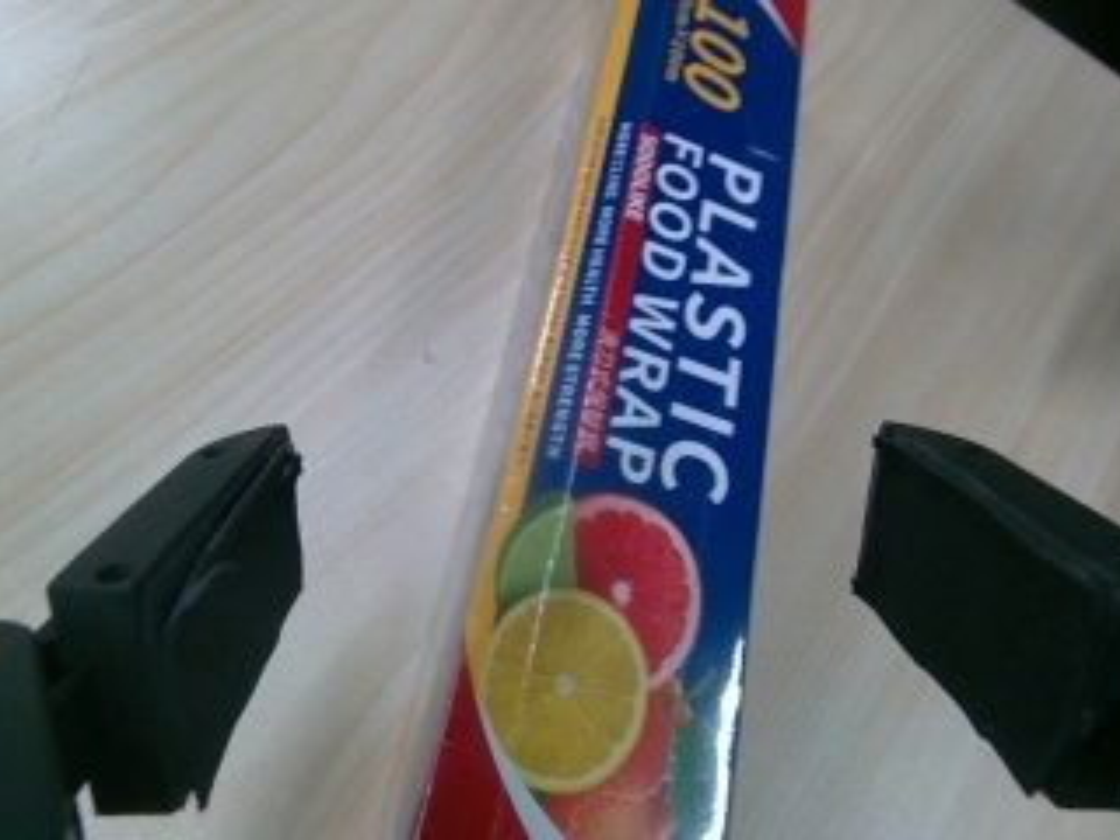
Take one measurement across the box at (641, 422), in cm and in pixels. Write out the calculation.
Real span ≈ 4.8 cm
Endpoints: (519, 409), (763, 436)
Apparent span = √((763 − 519)² + (436 − 409)²) = 245 px
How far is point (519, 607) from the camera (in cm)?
12.7
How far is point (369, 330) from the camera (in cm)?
19.8
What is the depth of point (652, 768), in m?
0.122
